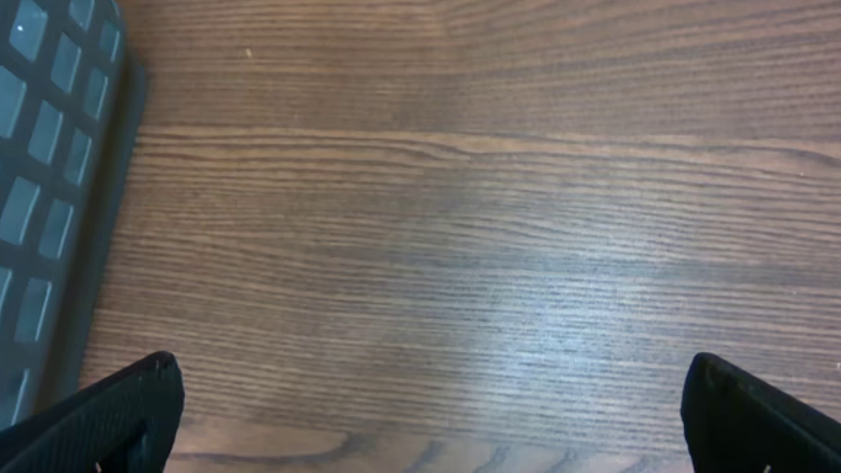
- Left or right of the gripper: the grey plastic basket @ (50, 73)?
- Left.
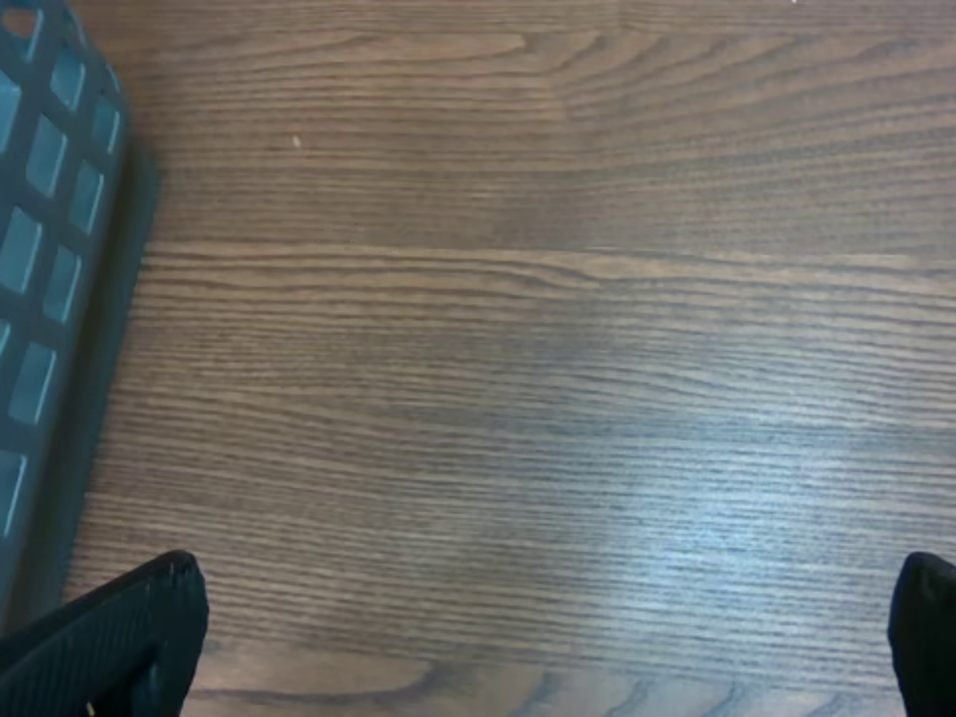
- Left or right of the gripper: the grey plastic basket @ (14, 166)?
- Left.
